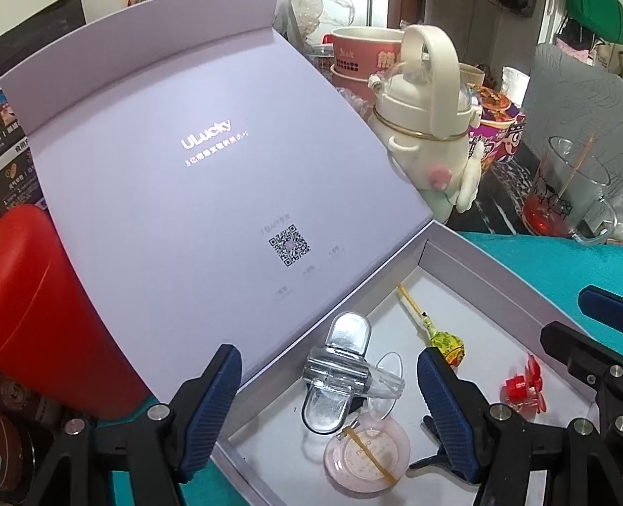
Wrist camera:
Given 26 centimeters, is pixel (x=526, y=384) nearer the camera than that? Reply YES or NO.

YES.

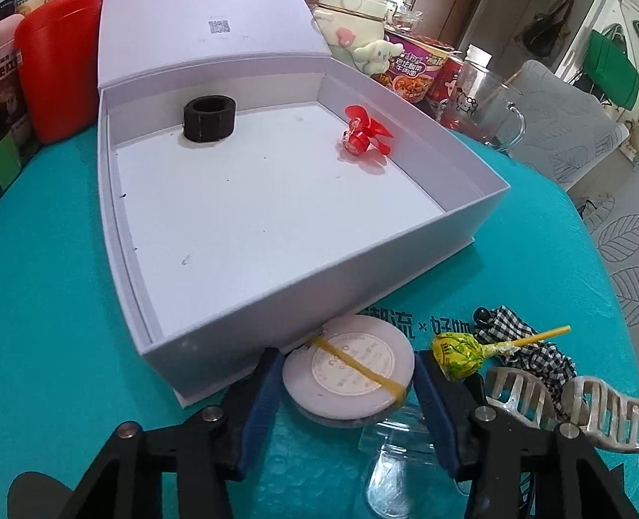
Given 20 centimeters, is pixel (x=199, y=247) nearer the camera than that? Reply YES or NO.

YES.

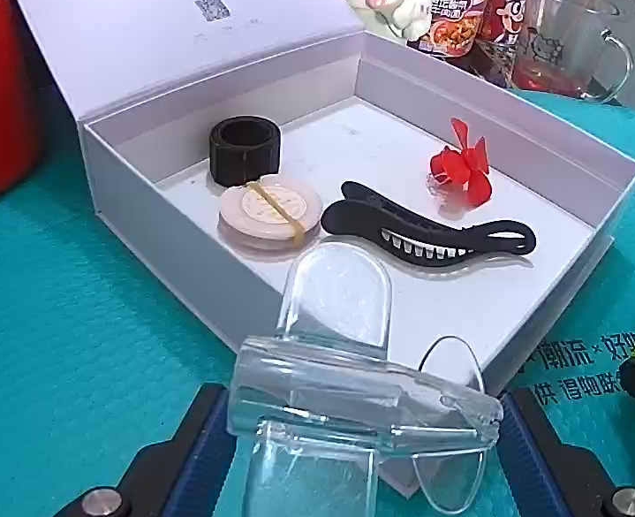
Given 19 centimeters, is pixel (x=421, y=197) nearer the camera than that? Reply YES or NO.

NO.

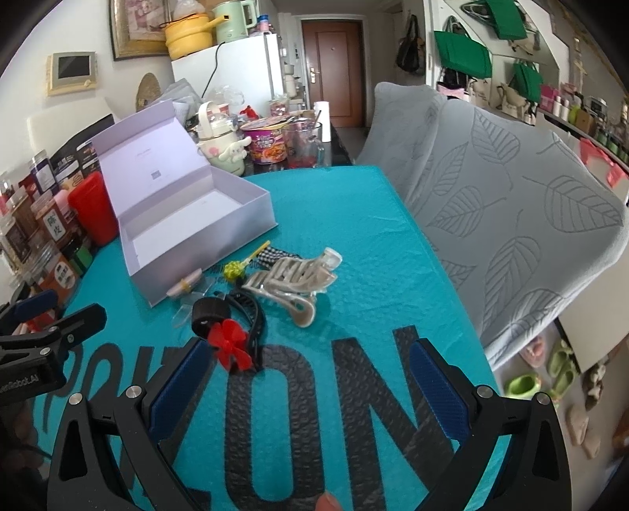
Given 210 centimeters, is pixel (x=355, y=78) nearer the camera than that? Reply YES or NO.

NO.

